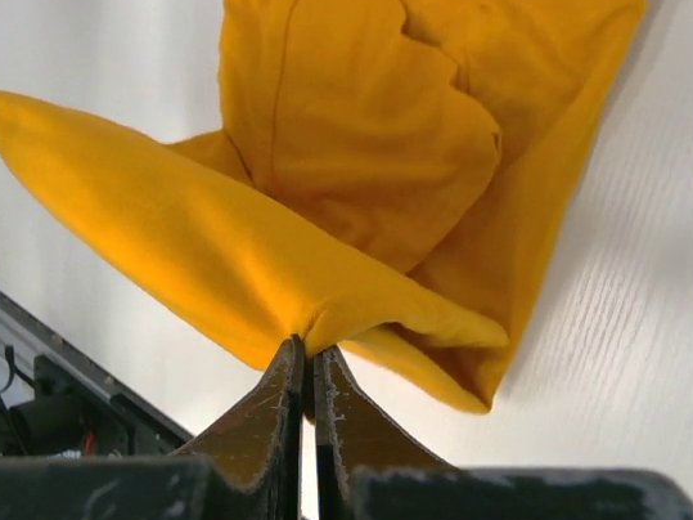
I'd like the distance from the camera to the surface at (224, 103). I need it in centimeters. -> 35.8 cm
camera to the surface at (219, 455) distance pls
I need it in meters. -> 0.074 m
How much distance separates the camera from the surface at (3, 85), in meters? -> 0.598 m
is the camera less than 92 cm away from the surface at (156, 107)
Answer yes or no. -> yes
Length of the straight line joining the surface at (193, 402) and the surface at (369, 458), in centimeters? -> 40.9 cm
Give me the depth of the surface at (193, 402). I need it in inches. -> 17.8 in
